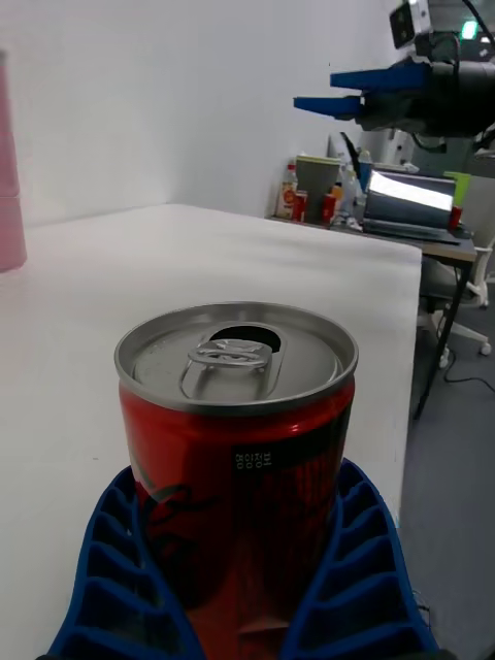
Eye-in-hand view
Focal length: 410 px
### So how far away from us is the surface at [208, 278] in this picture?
20.2 inches.

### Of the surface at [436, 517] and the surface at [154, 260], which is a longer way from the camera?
The surface at [436, 517].

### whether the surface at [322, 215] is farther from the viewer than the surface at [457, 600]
Yes.

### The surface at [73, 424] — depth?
9.6 inches.

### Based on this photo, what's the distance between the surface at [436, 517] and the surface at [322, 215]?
46.9 inches.

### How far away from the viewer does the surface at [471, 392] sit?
75.5 inches.

